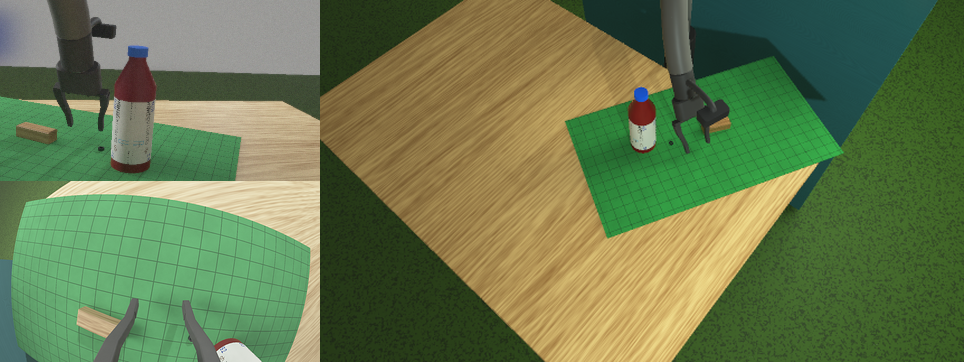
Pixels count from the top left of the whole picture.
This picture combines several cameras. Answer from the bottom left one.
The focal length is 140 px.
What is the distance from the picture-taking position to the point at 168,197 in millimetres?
181

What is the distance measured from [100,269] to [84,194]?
12.6 centimetres

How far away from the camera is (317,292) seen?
0.553 feet

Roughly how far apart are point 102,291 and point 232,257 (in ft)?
0.595

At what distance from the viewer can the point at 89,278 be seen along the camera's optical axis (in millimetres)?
183

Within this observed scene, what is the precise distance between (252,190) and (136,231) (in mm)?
201

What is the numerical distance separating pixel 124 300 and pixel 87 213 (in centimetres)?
14.0

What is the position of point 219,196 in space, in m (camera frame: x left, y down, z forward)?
(-0.087, -0.111, 0.178)

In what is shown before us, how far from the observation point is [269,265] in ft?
0.566

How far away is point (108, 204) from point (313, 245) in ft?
1.301

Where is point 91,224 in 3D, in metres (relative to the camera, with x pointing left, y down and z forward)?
(0.098, -0.068, 0.183)

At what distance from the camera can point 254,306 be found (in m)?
0.174

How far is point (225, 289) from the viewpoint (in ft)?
0.577

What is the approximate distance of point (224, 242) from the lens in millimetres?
176

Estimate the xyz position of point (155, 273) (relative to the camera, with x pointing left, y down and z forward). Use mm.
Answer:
(5, 2, 179)

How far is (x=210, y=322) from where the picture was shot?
0.580 feet

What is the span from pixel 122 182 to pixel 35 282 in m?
0.227

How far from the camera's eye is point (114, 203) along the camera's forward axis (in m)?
0.181
